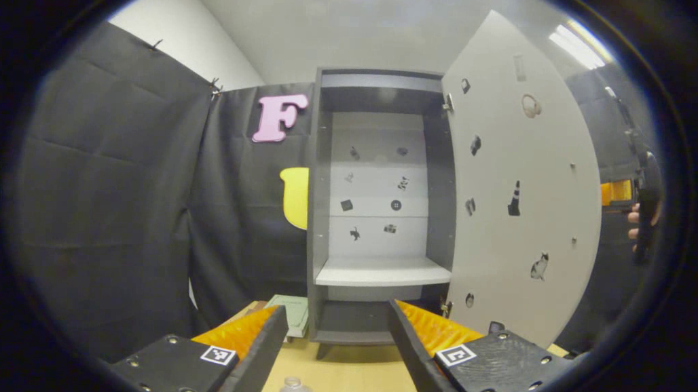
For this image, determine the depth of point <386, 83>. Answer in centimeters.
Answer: Maybe 56.5 cm.
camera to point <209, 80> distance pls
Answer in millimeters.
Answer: Its depth is about 1179 mm.
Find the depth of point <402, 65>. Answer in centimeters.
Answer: Approximately 237.3 cm.
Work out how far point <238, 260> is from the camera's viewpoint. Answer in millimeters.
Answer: It's roughly 913 mm from the lens.
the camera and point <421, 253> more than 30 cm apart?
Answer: Yes.
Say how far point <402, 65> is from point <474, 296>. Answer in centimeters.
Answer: 305.6 cm or so.
